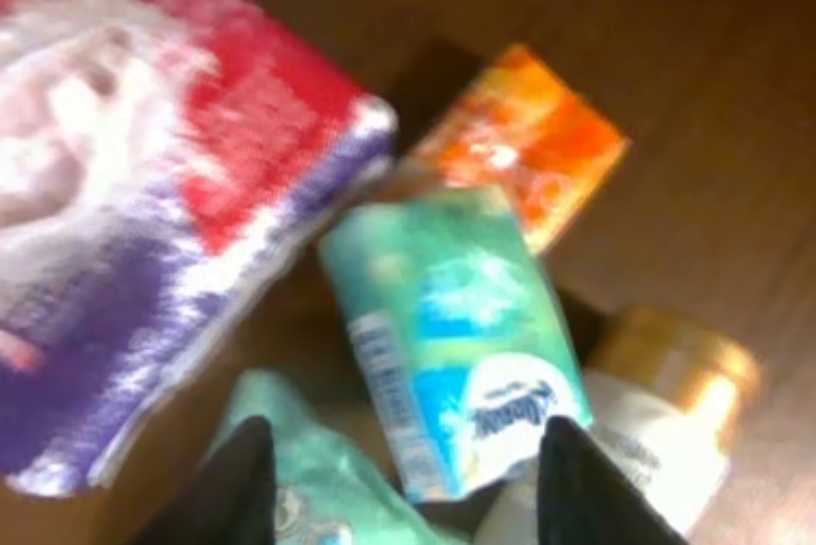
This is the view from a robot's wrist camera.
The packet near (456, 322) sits 7.3 inches from the camera.
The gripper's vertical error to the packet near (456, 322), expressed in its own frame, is 1.4 inches down.
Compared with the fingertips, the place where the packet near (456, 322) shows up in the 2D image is higher.
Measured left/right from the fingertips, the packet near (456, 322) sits 0.6 inches right.
